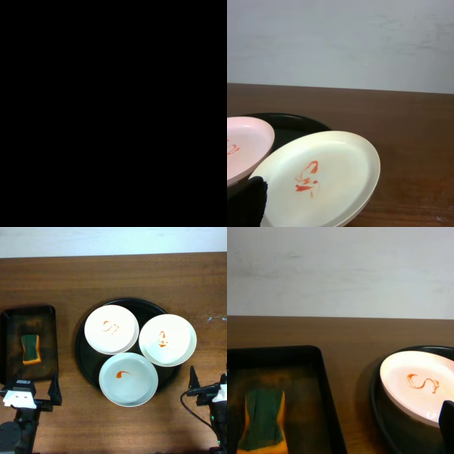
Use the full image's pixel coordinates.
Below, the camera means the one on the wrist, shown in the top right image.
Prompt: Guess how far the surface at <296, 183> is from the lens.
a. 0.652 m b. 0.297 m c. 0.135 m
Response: b. 0.297 m

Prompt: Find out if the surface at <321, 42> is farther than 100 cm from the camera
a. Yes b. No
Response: b. No

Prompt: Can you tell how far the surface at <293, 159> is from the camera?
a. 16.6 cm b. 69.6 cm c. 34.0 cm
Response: c. 34.0 cm

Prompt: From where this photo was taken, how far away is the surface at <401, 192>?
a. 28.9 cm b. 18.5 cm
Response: a. 28.9 cm

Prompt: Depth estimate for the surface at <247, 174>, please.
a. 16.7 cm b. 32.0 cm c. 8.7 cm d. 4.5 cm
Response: b. 32.0 cm

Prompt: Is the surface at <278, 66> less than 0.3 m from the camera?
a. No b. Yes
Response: a. No

